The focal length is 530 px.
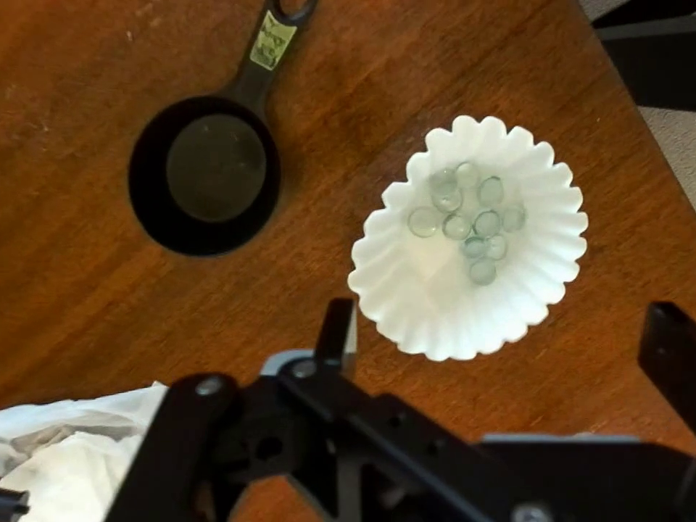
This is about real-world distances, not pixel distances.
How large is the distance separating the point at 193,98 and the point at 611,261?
305mm

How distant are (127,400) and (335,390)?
31.3 cm

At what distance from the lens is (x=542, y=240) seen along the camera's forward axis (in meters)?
0.345

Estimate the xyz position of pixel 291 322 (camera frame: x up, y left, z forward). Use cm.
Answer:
(-4.3, 3.9, 37.8)

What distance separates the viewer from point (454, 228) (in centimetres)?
35.9

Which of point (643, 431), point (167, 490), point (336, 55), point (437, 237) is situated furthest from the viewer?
point (643, 431)

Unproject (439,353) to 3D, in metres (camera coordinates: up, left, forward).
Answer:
(-0.062, -0.061, 0.350)

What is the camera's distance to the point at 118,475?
0.384 meters

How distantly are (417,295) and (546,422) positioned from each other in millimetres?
169

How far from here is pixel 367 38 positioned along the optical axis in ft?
1.061

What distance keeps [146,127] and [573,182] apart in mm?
274

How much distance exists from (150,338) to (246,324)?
0.064 m

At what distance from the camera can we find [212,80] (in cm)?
32.5

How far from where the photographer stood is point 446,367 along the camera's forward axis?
0.400m

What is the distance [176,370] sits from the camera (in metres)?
0.382

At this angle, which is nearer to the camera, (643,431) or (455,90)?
(455,90)

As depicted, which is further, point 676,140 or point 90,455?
point 676,140

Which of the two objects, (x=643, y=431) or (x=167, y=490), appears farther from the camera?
(x=643, y=431)

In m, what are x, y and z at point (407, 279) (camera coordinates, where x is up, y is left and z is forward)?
(-0.013, -0.041, 0.364)

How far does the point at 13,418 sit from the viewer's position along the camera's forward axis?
374 mm

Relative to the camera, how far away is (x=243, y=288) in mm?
367

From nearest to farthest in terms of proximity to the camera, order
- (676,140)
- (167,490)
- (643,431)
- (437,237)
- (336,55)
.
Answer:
(167,490) → (336,55) → (437,237) → (643,431) → (676,140)

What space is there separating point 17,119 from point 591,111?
354mm
